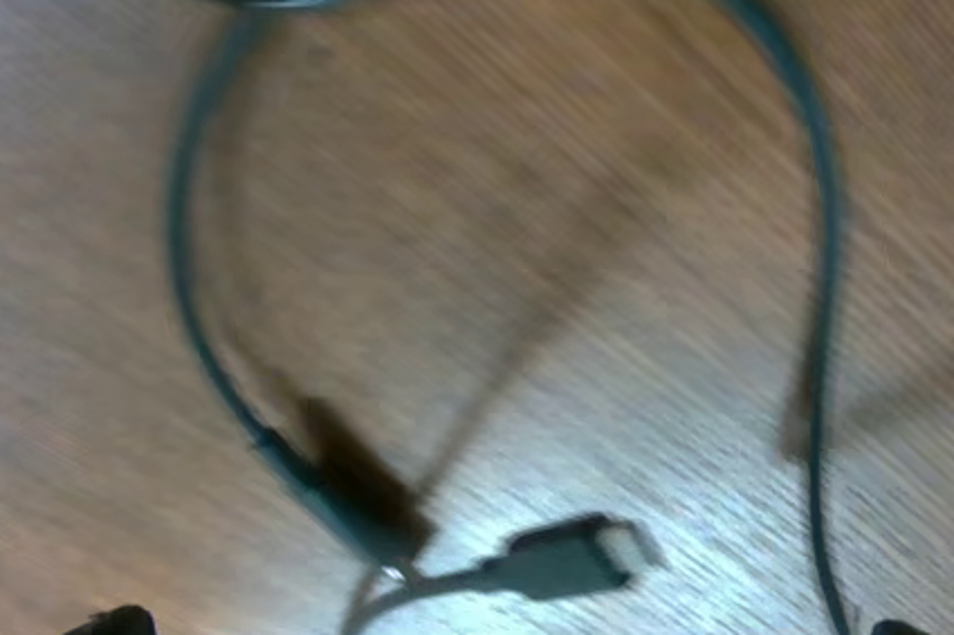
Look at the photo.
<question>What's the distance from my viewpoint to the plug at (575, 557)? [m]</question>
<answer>Somewhere near 0.166 meters.</answer>
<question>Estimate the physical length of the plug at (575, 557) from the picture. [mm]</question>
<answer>It measures roughly 38 millimeters.</answer>
